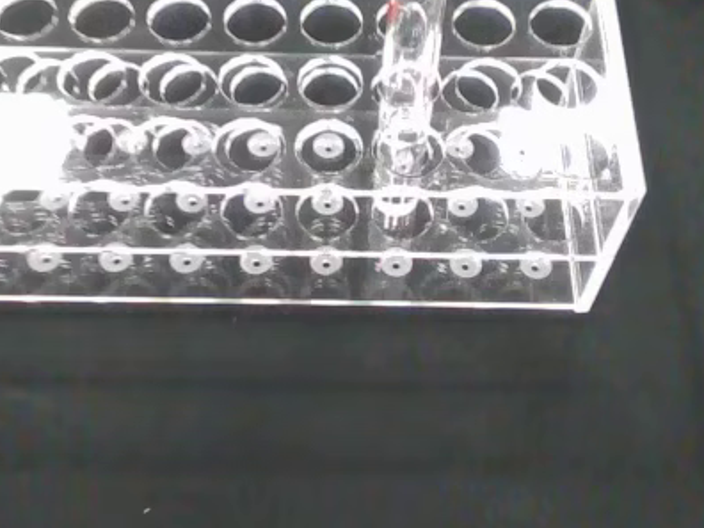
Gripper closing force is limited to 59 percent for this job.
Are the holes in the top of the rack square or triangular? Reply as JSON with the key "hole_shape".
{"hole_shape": "neither; the holes are round"}
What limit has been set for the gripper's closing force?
The gripper's closing force is limited to 59 percent.
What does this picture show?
A clear plastic rack with rows of round holes, holding a transparent tube, sits on a dark surface.
Which is nearer in depth, point column 669, row 137 or point column 463, row 253?
Point column 463, row 253 is closer to the camera.
Estimate how far the rack near column 203, row 184 lies from point column 688, row 63 in the physical scene.
Looks like 0.206 m.
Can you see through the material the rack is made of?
Yes, you can.
